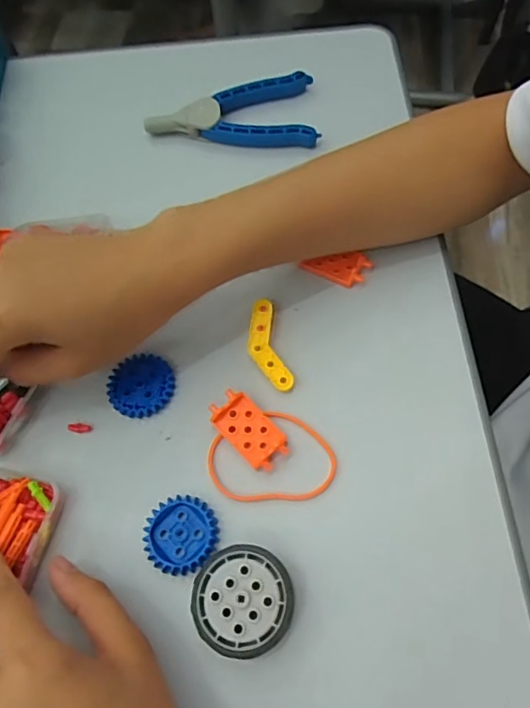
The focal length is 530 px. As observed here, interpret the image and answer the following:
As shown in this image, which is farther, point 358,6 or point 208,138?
point 358,6

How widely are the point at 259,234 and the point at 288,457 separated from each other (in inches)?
4.92

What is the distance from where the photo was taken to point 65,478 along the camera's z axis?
0.999ft

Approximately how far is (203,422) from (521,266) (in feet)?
3.152

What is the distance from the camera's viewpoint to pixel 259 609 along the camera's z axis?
10.02 inches

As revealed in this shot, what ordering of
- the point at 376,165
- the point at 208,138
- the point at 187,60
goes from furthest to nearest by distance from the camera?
the point at 187,60 > the point at 208,138 > the point at 376,165

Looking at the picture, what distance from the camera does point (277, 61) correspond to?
45.7 centimetres

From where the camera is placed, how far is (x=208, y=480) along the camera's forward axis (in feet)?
0.978

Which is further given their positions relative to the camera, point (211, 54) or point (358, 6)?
point (358, 6)

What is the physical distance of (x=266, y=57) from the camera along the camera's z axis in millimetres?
454

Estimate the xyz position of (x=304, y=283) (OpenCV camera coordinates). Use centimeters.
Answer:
(2.6, -4.7, 34.8)

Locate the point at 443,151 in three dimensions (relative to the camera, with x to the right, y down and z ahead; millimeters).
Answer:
(105, -119, 308)

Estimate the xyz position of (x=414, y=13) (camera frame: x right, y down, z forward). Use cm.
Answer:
(40.3, -91.5, 140.1)

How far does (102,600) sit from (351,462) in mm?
144

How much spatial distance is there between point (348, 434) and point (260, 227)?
0.126m

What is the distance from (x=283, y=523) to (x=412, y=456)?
8.0 cm

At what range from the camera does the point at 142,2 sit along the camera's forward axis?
140.2 cm

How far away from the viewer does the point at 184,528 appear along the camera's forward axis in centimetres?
28.5

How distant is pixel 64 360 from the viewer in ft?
0.901

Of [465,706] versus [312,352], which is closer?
[465,706]

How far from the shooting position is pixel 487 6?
132.5 centimetres

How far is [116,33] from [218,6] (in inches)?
21.60

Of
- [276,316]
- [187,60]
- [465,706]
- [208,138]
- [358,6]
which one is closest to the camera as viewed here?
[465,706]
